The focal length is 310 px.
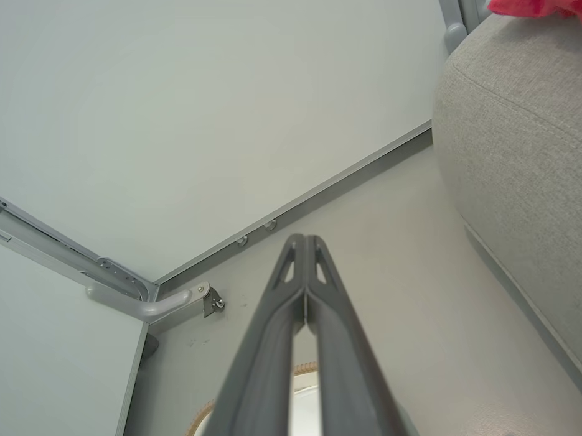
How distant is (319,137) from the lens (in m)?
0.657

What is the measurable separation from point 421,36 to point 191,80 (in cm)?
42.7

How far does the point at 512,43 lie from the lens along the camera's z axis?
0.256 meters

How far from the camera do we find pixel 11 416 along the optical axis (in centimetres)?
48.6

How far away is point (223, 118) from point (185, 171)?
0.154 metres

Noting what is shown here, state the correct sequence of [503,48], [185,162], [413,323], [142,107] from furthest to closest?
[185,162] > [142,107] > [413,323] > [503,48]

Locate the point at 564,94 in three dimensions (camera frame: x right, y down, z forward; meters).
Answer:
(0.191, -0.087, 0.204)

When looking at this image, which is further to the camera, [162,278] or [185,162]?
[162,278]

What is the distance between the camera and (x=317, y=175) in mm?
723

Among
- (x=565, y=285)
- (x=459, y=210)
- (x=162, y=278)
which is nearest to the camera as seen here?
(x=565, y=285)

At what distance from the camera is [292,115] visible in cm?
62.0

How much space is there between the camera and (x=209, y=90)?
22.47 inches

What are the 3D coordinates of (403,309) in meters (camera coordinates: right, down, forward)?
(0.194, 0.159, 0.527)

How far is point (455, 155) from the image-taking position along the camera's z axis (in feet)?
1.083

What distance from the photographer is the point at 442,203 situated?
607 mm

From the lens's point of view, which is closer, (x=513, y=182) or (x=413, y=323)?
(x=513, y=182)

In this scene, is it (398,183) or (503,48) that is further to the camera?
(398,183)

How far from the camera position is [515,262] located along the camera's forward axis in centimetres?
30.8

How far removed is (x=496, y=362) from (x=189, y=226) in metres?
0.679

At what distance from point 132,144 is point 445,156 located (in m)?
0.577

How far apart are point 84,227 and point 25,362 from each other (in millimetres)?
316

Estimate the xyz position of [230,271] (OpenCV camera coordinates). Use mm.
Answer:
(-170, 152, 865)

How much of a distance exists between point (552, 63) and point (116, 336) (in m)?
0.874
